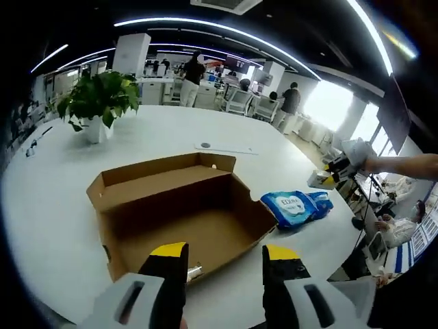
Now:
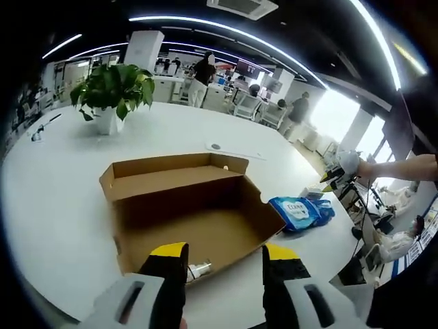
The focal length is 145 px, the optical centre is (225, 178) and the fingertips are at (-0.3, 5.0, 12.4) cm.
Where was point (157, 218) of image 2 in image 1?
[146, 224]
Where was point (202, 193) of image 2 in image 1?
[189, 195]
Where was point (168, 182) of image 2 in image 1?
[157, 186]
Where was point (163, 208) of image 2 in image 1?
[151, 213]
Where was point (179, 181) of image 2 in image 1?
[167, 184]
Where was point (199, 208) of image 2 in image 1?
[189, 210]
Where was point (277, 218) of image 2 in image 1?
[268, 215]
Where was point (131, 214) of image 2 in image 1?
[121, 221]
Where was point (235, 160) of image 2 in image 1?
[223, 158]
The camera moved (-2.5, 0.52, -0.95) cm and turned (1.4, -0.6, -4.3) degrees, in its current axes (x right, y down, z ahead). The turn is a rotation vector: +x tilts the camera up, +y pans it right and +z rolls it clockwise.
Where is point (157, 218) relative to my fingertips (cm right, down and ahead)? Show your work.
In image 1: (146, 224)
Lens distortion: too large to triangulate
Depth ≈ 26.4 cm
Right of the camera ≈ -14.1 cm
Down from the camera ≈ 8.3 cm
From the fingertips = (right, down, depth) − fingertips = (-14.1, 8.3, 26.4) − (-0.3, 5.0, 12.4) = (-13.8, 3.3, 14.0) cm
Between the fingers? no
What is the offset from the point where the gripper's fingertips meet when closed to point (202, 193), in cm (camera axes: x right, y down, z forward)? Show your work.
In image 1: (189, 195)
Lens distortion: small
Corrected for the turn = (189, 195) rotated by (-1.4, 0.6, 4.3) degrees = (189, 196)
Disparity in x = 189 − 202 = -13 px
Pixels from centre = 189 − 225 = -36 px
Depth = (focal length × move right − pixels from centre × move ahead) / disparity = (145 × (-2.5) − (-36) × (-0.95)) / (-13) = (-362.5 − 34.2) / (-13) = -396.7 / (-13) = 30.5 cm
Right of the camera ≈ -5.0 cm
Down from the camera ≈ 3.3 cm
From the fingertips = (right, down, depth) − fingertips = (-5.0, 3.3, 30.5) − (-0.3, 5.0, 12.4) = (-4.7, -1.7, 18.1) cm
Between the fingers? no
